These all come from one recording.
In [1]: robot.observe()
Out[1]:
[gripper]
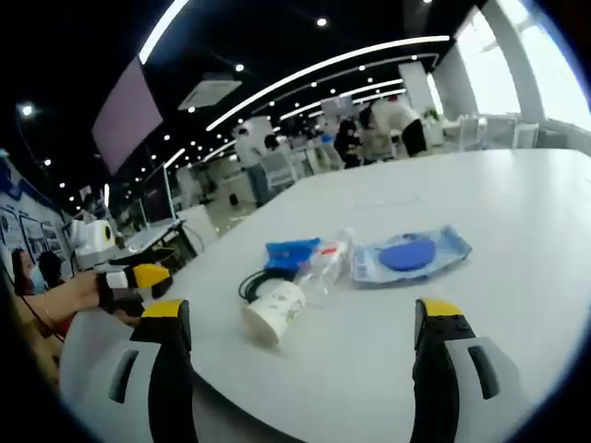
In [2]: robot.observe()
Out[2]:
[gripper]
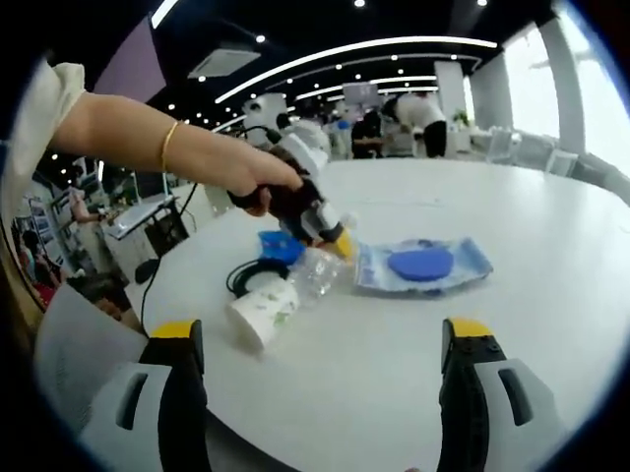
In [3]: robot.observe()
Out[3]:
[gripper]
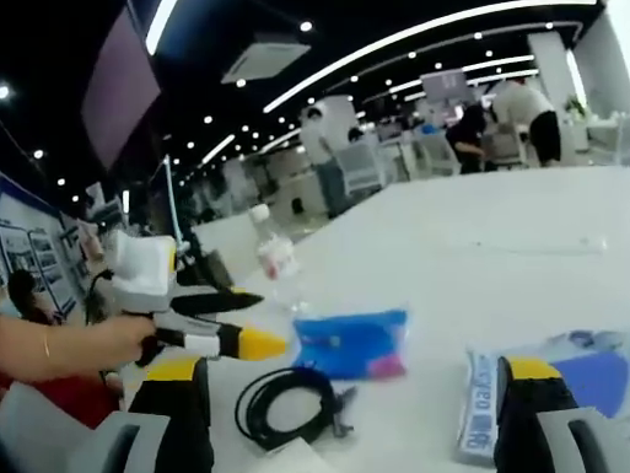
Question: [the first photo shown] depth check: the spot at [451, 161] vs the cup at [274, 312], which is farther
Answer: The spot at [451, 161].

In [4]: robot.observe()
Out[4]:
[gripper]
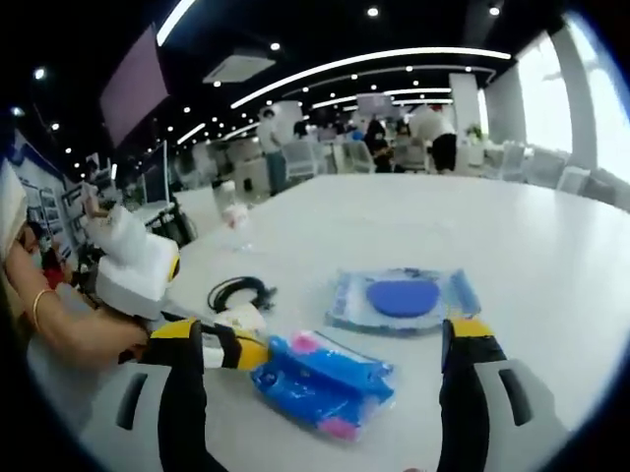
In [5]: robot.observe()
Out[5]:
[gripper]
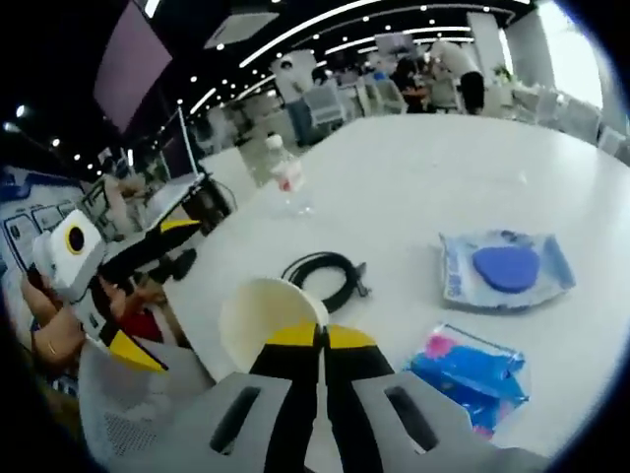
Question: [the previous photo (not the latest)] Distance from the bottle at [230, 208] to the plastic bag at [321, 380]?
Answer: Straight line: 42.8 centimeters.

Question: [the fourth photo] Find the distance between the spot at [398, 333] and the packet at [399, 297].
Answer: Approximately 5.7 centimeters.

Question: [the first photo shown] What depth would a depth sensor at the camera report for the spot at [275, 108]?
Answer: Around 541.0 centimeters.

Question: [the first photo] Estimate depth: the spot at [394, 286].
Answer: I'd estimate 26.4 centimeters.

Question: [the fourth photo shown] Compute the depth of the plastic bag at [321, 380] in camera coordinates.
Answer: About 15.6 centimeters.

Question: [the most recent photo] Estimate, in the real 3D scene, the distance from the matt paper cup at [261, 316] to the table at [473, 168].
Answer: Approximately 51.0 centimeters.

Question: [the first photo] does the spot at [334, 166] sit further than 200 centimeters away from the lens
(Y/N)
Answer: Y

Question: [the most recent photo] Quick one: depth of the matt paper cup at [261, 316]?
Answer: Estimated at 13.5 centimeters.

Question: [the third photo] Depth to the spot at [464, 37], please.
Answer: The spot at [464, 37] sits about 317.6 centimeters away.

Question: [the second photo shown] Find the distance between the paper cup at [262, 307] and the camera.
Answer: Roughly 22.2 centimeters from the viewpoint.

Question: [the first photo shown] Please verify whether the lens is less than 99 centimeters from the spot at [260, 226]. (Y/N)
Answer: Y

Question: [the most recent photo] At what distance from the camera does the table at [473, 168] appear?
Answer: About 37.2 centimeters from the camera.

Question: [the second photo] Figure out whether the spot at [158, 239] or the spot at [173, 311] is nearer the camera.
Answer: It looks like the spot at [173, 311] is nearer.

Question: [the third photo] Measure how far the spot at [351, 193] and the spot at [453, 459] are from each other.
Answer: Straight line: 276.3 centimeters.

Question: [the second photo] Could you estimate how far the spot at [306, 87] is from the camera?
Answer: That's 479.3 centimeters.

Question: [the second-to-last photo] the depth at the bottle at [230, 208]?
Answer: I'd estimate 47.0 centimeters.

